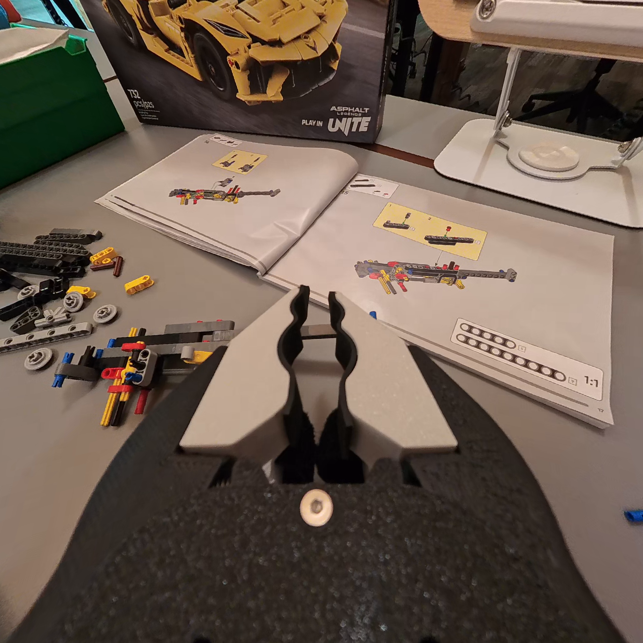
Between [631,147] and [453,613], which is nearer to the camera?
[453,613]

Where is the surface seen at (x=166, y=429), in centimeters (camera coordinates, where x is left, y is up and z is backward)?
(3.9, -2.7, -6.8)

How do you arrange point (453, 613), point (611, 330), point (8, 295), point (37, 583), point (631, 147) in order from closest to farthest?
1. point (453, 613)
2. point (37, 583)
3. point (611, 330)
4. point (8, 295)
5. point (631, 147)

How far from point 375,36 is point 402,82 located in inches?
73.40

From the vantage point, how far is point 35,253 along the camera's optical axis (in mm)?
270

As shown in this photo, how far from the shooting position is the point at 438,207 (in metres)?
0.288

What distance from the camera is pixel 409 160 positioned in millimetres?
347

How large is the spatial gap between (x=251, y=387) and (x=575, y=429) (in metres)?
0.207

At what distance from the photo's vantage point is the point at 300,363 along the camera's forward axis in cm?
20.3

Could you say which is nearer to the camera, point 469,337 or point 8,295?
point 469,337

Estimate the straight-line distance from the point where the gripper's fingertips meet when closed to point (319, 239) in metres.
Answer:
0.134

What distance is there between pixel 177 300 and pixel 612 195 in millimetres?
453

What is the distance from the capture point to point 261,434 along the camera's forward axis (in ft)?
0.219

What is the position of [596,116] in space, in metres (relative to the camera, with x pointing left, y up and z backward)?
(-1.578, 1.178, -1.549)

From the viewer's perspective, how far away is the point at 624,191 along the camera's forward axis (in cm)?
28.7

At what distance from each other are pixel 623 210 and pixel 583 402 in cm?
23.3

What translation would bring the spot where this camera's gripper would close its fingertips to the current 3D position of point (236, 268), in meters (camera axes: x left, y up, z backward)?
(0.081, 0.036, -0.107)

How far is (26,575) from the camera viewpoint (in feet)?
0.471

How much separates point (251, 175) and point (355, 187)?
0.131m

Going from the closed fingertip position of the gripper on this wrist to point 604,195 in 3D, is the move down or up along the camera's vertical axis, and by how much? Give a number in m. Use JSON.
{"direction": "up", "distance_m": 0.119}

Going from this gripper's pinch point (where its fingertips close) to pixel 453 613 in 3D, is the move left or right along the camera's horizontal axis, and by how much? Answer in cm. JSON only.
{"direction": "right", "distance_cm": 2.0}

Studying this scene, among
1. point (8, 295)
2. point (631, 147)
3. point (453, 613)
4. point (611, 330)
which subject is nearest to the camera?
point (453, 613)

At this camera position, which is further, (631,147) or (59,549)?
(631,147)

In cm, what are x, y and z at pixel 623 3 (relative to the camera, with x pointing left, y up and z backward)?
(-20.0, 21.1, -17.9)

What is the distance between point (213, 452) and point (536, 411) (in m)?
0.203

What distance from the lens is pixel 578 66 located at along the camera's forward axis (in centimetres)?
215.7

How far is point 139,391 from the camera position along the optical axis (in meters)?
0.197
